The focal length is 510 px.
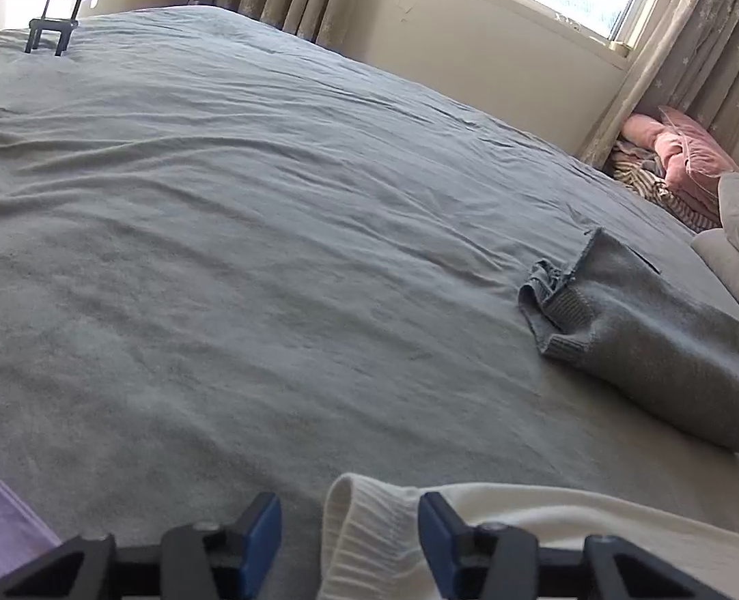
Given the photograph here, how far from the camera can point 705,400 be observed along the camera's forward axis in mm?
302

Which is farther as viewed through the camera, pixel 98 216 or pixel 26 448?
pixel 98 216

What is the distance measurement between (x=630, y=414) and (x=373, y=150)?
1.297ft

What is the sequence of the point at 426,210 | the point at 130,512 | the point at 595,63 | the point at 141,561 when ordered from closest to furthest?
the point at 141,561
the point at 130,512
the point at 426,210
the point at 595,63

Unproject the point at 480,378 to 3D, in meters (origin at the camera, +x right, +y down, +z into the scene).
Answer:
(0.060, 0.041, 0.270)

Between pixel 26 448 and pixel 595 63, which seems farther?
pixel 595 63

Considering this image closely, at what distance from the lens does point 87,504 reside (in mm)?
131

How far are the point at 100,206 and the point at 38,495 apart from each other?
7.86 inches

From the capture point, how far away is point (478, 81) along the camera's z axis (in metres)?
2.225

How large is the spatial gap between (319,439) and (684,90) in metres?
2.516

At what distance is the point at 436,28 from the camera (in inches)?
84.59

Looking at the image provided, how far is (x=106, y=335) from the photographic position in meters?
0.195

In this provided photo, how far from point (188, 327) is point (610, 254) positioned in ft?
1.094

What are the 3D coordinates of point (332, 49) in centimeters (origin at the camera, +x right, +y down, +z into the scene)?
(-15.4, -117.1, 216.7)

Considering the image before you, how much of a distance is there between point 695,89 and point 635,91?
35.0 centimetres

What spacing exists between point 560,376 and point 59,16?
87.9 centimetres

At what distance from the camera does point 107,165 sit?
32.6 centimetres

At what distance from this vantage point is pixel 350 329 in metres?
0.261

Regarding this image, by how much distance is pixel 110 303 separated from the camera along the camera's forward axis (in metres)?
0.213

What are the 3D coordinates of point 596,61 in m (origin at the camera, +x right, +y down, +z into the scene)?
(1.060, -1.166, 2.060)

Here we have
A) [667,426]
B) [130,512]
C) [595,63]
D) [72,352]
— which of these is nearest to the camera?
[130,512]

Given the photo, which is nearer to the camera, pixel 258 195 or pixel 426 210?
pixel 258 195

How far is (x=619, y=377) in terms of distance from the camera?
305 millimetres
